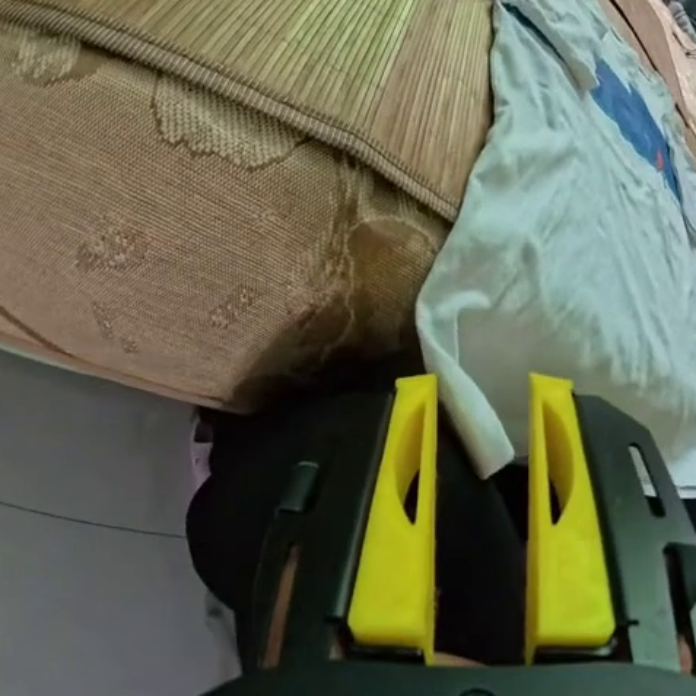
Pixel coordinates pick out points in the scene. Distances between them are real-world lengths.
est. distance pixel (482, 221) to pixel (439, 298) = 5.6 centimeters.
pixel (566, 533) camera range = 6.5 centimeters.
further back: pixel (552, 267) or pixel (188, 127) = Pixel (552, 267).
pixel (409, 132) depth = 22.3 centimeters.
